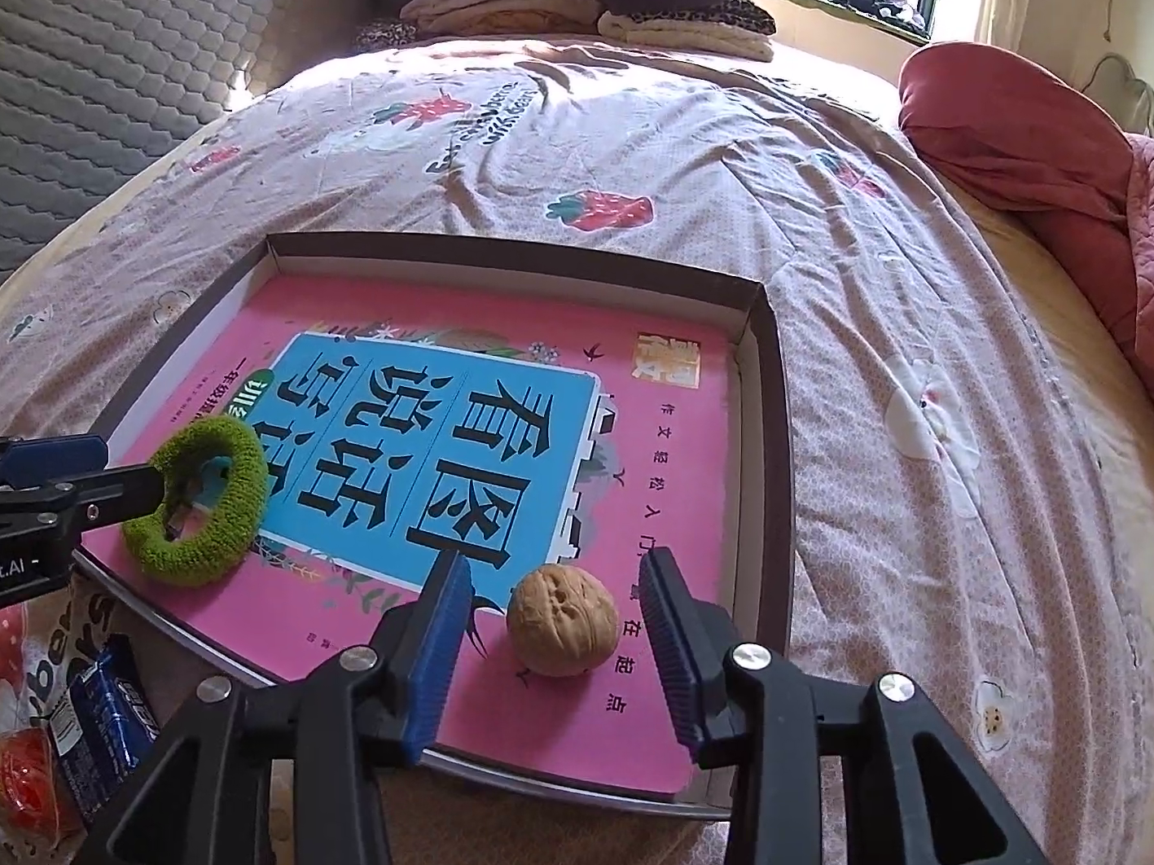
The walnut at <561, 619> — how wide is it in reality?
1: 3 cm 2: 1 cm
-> 1
